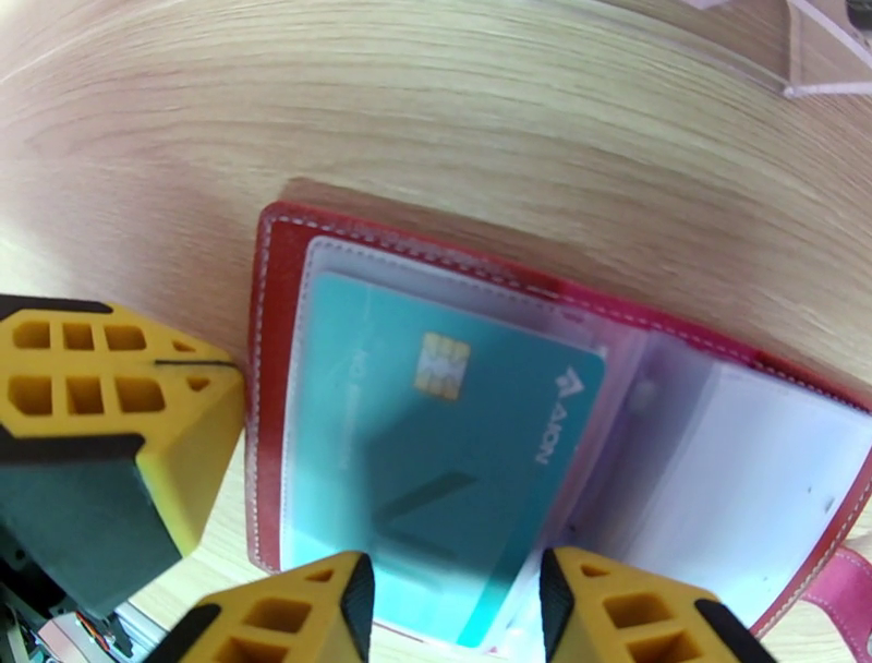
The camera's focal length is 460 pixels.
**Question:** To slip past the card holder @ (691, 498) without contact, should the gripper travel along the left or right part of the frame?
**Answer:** left

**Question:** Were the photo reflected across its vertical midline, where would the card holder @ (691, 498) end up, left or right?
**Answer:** left

